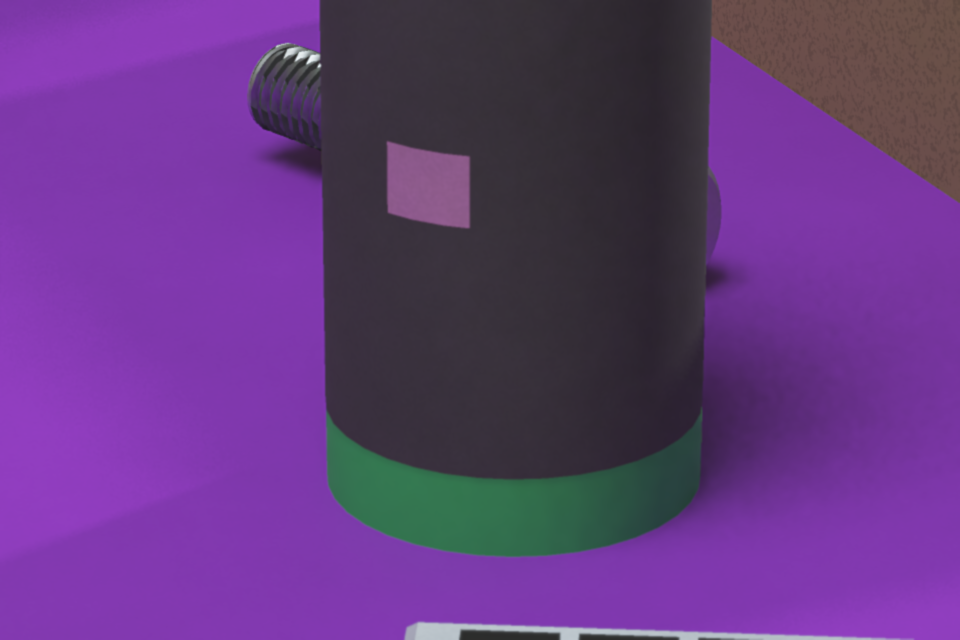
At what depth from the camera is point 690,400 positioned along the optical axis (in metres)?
0.76

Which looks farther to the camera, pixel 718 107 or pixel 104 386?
pixel 718 107

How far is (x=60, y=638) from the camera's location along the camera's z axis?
725mm

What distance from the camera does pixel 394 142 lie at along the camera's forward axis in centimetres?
72.9

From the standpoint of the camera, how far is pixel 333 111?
2.433 ft

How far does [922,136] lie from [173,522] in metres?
0.22

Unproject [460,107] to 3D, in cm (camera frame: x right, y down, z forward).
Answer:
(-0.3, -3.5, 72.0)

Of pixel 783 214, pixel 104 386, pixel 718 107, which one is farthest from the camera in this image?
pixel 718 107

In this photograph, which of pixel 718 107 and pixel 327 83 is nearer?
pixel 327 83

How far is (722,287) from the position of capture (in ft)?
2.83

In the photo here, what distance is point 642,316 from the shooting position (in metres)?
0.74

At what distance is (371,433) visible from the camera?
755mm

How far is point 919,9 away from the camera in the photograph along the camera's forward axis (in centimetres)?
90.5

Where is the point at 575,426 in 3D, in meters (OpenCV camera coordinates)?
(0.016, 0.018, 0.744)

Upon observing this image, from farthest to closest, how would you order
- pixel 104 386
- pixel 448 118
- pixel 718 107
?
1. pixel 718 107
2. pixel 104 386
3. pixel 448 118

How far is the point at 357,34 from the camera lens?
72.8 centimetres

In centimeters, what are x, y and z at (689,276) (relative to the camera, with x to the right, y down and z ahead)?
(3.6, -0.8, 75.2)

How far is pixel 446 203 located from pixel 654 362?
0.05m

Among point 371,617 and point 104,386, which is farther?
point 104,386

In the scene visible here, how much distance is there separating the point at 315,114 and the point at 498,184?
18.3 cm

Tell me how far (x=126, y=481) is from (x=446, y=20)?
0.386 feet

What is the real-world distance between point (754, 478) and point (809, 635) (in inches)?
2.40

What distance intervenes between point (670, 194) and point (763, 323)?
0.11m
